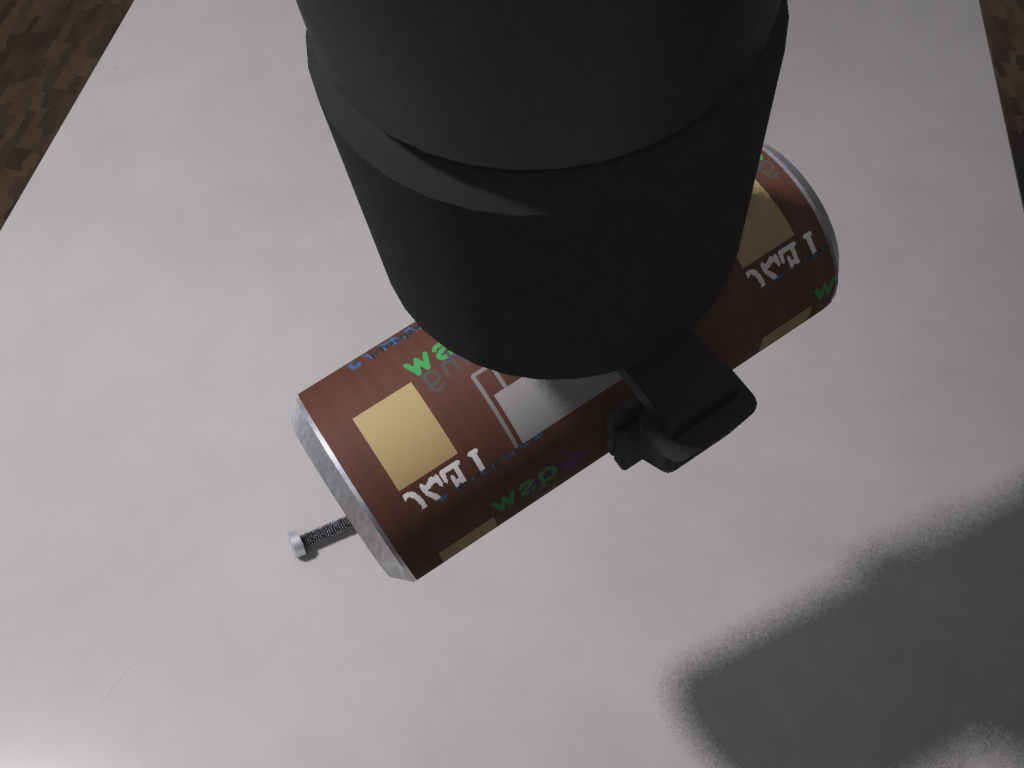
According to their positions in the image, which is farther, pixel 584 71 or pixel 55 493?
pixel 55 493

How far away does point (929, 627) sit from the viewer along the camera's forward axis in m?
0.426

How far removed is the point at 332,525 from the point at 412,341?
0.212 meters

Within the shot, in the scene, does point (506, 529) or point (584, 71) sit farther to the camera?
point (506, 529)

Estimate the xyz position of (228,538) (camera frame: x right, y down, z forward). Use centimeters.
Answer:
(-12.0, 6.5, 43.1)

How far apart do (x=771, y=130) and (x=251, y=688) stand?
16.54 inches

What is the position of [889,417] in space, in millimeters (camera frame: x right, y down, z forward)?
(180, 16, 486)

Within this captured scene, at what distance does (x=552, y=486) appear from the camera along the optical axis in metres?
0.244

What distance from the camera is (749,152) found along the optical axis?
0.149 metres

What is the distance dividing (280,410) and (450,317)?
12.26 inches

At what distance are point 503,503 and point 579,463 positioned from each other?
2.1 centimetres

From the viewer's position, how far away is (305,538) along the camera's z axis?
1.393 ft

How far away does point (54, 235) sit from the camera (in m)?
0.521

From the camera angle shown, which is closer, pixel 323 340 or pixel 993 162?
pixel 323 340

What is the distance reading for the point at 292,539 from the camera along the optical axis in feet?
1.378

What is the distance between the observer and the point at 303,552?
0.422 metres

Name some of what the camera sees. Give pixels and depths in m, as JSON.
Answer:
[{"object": "bolt", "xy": [315, 535], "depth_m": 0.426}]

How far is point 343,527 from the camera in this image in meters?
0.430
